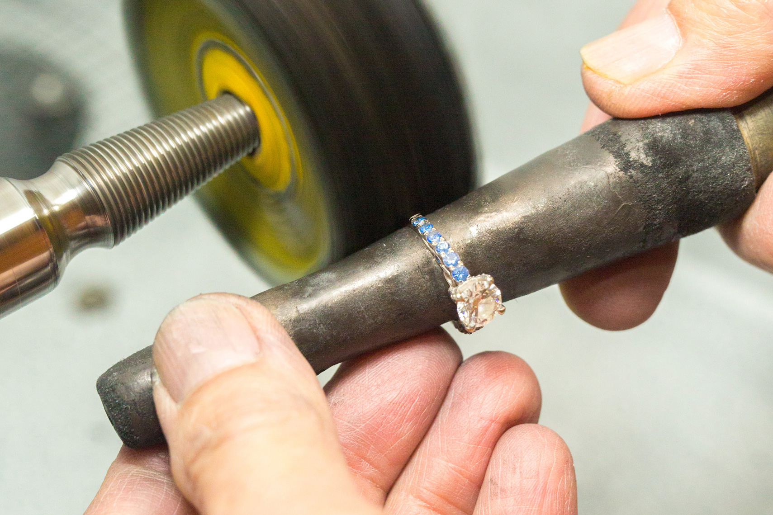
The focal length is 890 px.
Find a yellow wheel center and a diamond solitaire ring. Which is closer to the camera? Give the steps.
Yellow wheel center: at (263, 106), depth ≈ 16.4 cm
Diamond solitaire ring: at (460, 281), depth ≈ 14.0 cm
Compare the depths: 14.0 < 16.4
Closer to the camera: diamond solitaire ring
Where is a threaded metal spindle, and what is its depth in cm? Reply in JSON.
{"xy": [164, 159], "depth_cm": 16.1}
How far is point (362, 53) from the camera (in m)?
0.149
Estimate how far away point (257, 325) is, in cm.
12.9
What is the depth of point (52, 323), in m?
0.228
